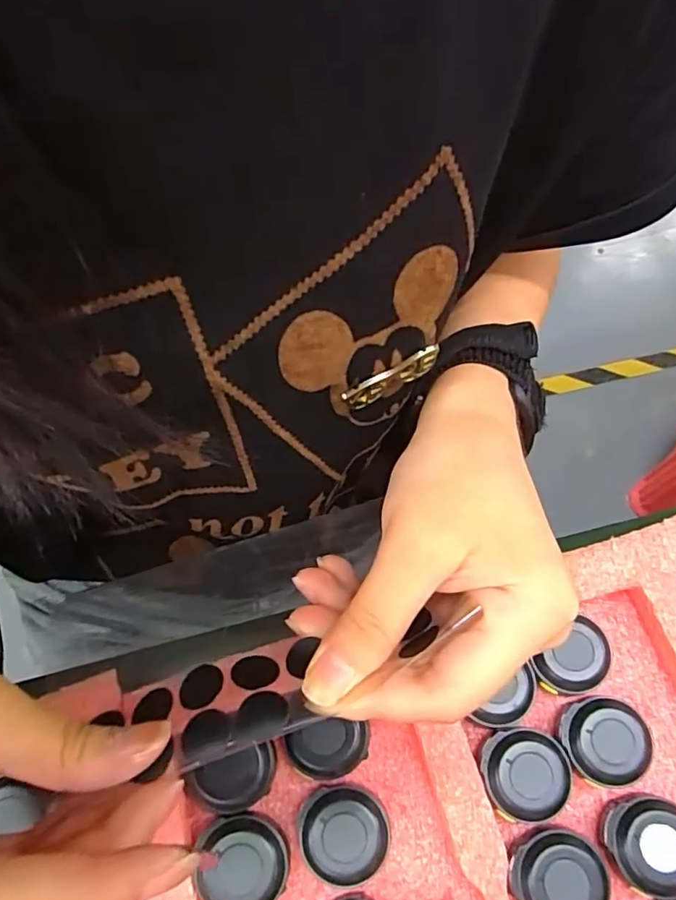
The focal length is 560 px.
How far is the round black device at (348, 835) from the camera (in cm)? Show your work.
Endpoints: (343, 784), (343, 886)
Real span ≈ 3.4 cm
Apparent span = 886 − 784 = 102 px
Depth = focal length × real span ÷ apparent span = 560 × 3.4 ÷ 102 = 18.7 cm
